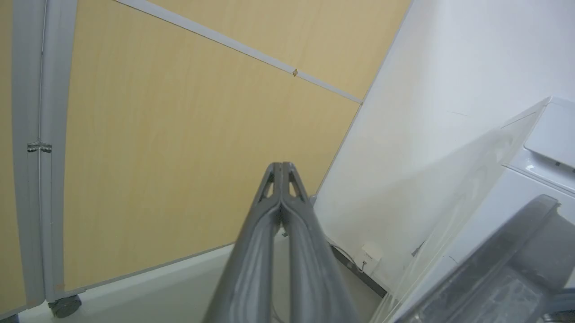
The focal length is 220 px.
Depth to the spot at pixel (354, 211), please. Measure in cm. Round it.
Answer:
Somewhere near 110 centimeters.
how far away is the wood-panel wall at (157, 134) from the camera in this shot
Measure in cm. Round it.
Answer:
The depth is 52 centimeters.
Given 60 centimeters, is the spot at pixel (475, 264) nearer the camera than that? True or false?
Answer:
true
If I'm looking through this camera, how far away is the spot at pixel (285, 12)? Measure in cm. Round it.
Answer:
The camera is 58 centimeters from the spot at pixel (285, 12).
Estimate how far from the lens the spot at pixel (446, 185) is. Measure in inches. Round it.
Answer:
34 inches or so.
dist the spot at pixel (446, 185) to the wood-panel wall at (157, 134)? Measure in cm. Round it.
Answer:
Just about 102 centimeters.
